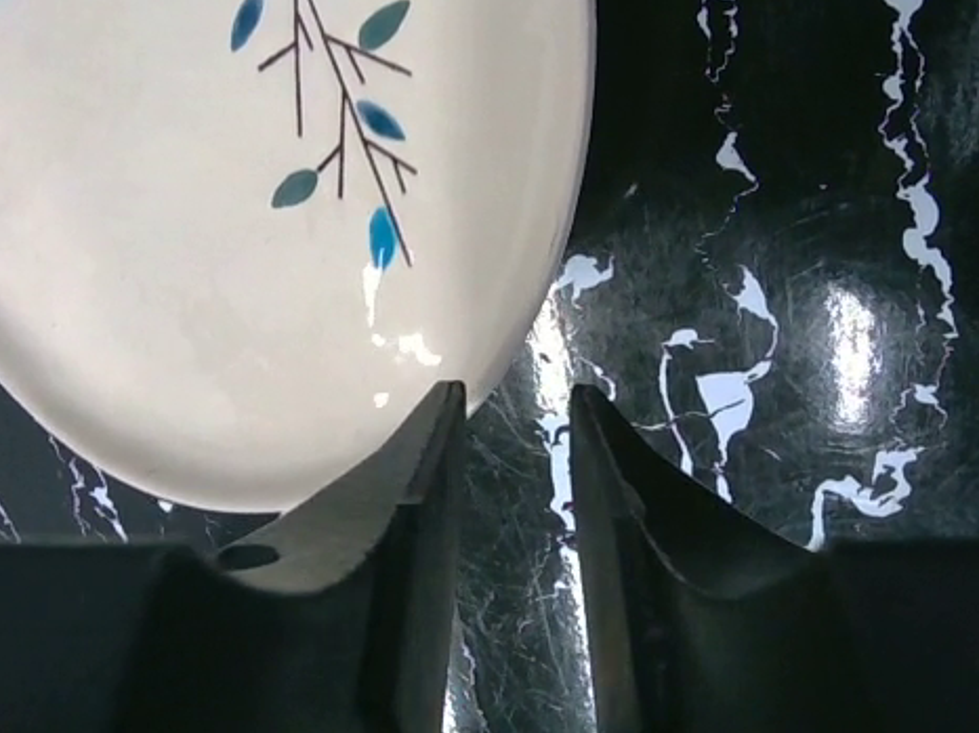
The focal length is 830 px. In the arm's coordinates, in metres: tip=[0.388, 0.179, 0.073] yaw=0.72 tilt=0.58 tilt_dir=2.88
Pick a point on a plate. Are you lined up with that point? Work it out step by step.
Plate: at (219, 57)
Going straight down, the gripper lands at: (605, 278)
Offset right in the image ~ -0.077 m
Offset up in the image ~ 0.054 m
Image right, in the arm's axes = (cos(yaw), sin(yaw)) = (cos(0.72), sin(0.72)) = (0.752, 0.659)
Image up, in the arm's axes = (-sin(yaw), cos(yaw)) = (-0.659, 0.752)
Move = offset right * image right + offset up * image up = -0.077 * (0.752, 0.659) + 0.054 * (-0.659, 0.752) = (-0.093, -0.010) m
New position = tip + move = (0.388, 0.179) + (-0.093, -0.010) = (0.295, 0.169) m
Length of the move = sqrt((-0.093)**2 + (-0.010)**2) = 0.094 m
Lined up (within 0.02 m)? 0.094 >= 0.02, so no
